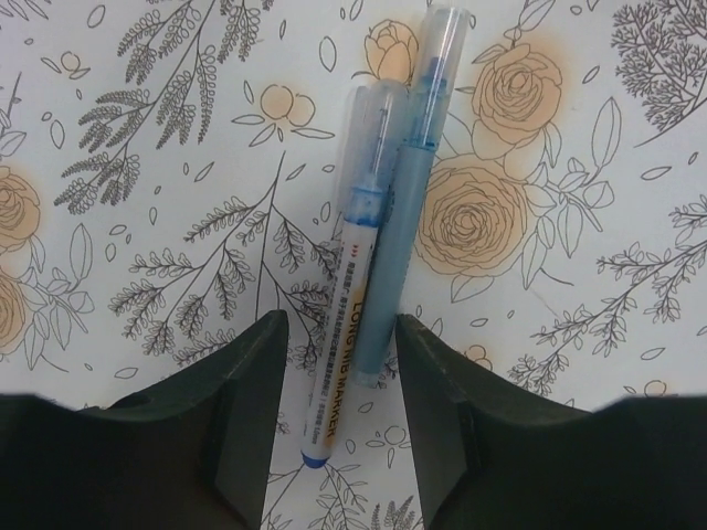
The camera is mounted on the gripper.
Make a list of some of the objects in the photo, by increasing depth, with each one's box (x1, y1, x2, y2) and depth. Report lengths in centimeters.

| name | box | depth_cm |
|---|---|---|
| light blue pen | [351, 6, 471, 388] | 12.7 |
| light blue pen | [302, 81, 408, 468] | 13.3 |

